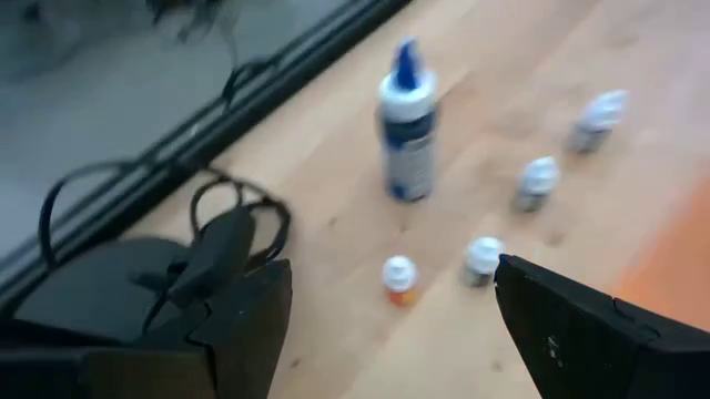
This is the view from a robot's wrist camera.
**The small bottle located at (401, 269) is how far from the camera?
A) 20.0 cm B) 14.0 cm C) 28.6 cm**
A

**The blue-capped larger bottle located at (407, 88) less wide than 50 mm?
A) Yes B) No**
A

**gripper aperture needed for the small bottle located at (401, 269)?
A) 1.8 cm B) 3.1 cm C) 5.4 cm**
A

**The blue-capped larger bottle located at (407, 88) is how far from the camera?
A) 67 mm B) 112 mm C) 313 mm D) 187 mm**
D

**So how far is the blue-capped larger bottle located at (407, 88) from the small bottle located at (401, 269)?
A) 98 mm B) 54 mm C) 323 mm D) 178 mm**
A

